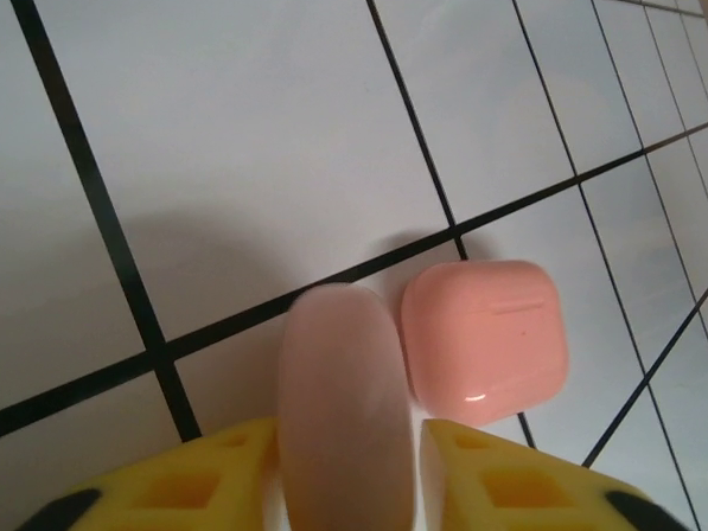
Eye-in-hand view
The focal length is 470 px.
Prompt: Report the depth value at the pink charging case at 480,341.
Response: 12.0 cm

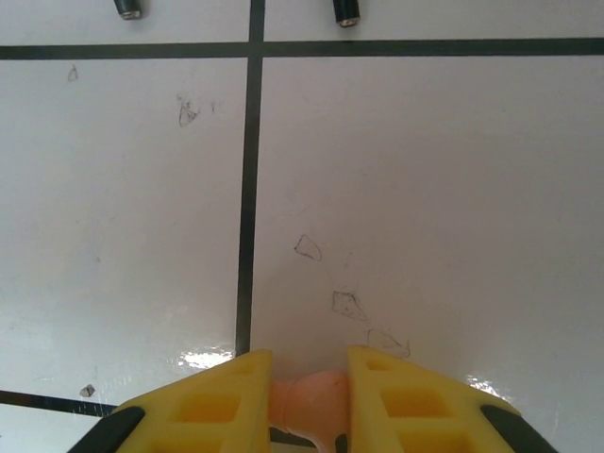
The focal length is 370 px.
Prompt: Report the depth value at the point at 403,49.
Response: 8.9 cm

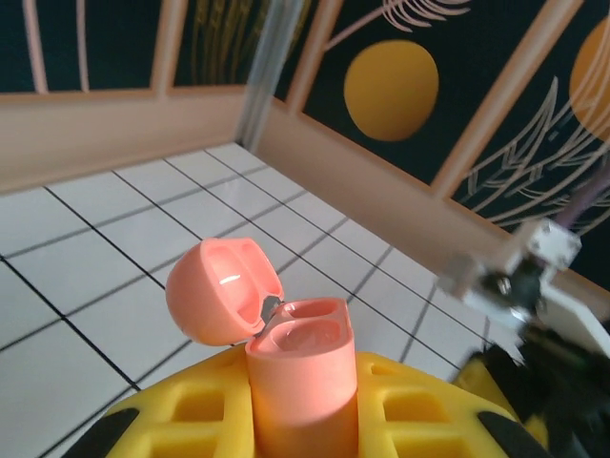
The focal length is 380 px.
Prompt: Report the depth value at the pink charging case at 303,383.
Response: 6.4 cm

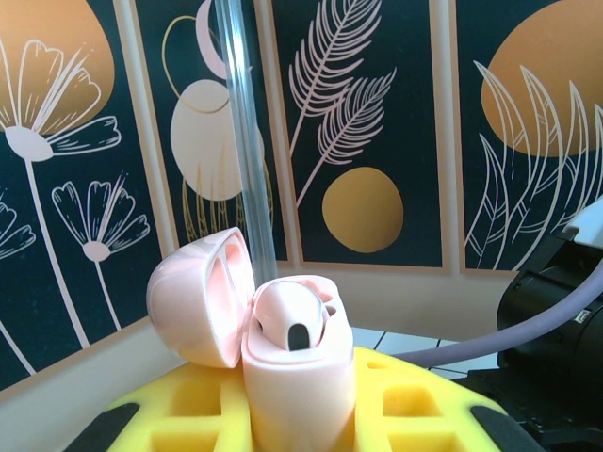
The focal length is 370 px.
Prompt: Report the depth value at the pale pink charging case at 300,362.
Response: 6.1 cm

